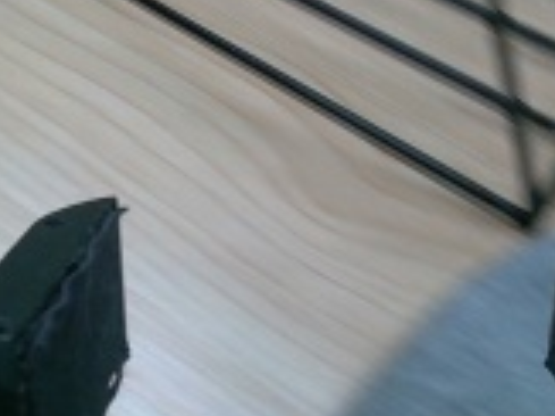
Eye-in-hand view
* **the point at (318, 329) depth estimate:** 17.6 centimetres
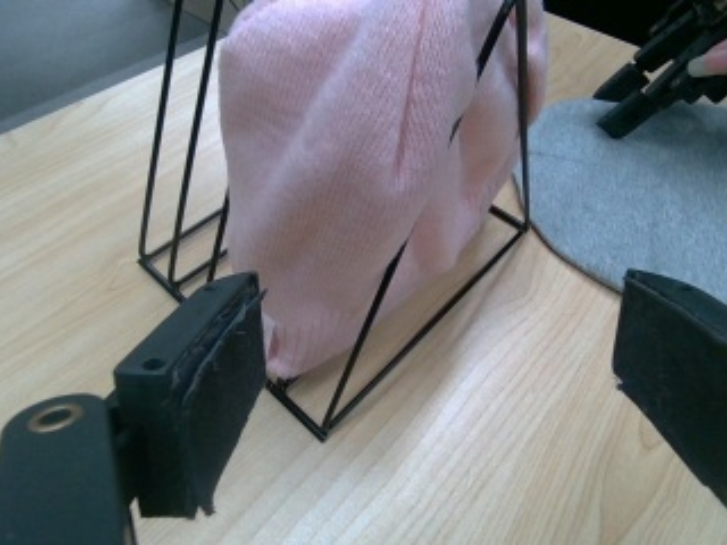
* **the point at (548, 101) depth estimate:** 42.4 centimetres
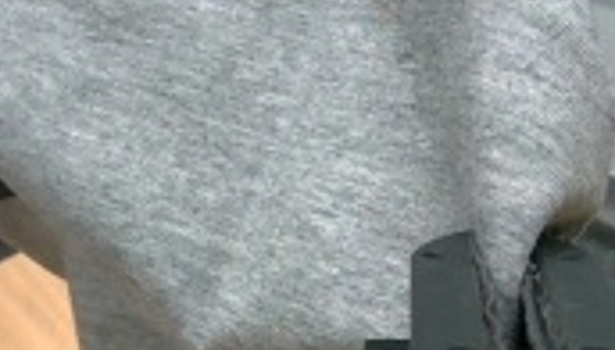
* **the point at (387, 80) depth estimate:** 13.2 centimetres
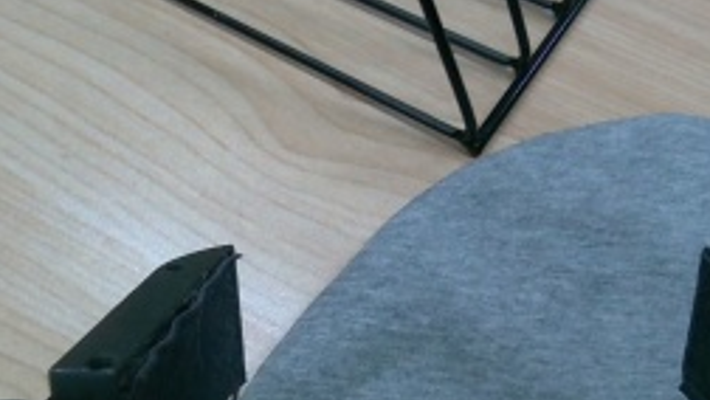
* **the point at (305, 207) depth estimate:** 16.9 centimetres
